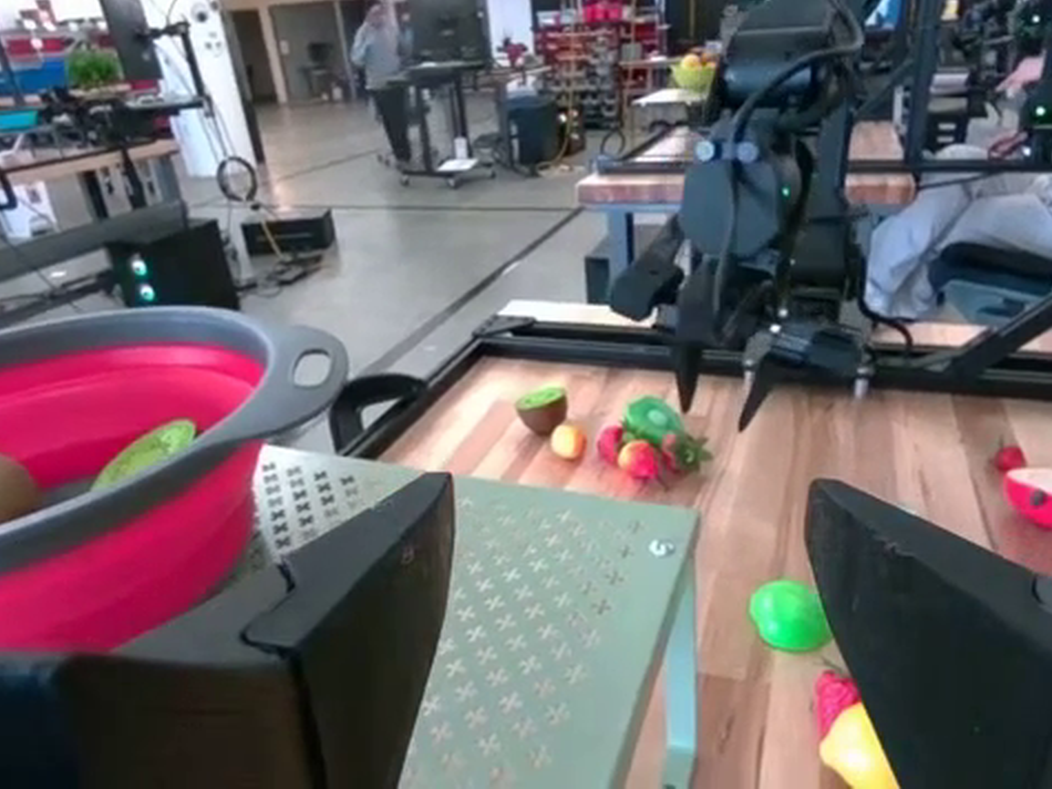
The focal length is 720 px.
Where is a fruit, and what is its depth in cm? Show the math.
Location: (1050, 497)
Opposite edges: (1050, 470), (1050, 528)
Apparent size = 528 - 470 = 58 px
Real size ≈ 4.2 cm
Depth = focal length × real size / apparent size = 720 × 4.2 / 58 = 52.1 cm
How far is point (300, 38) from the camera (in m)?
5.710
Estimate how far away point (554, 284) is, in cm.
372.2
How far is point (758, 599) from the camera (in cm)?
44.5
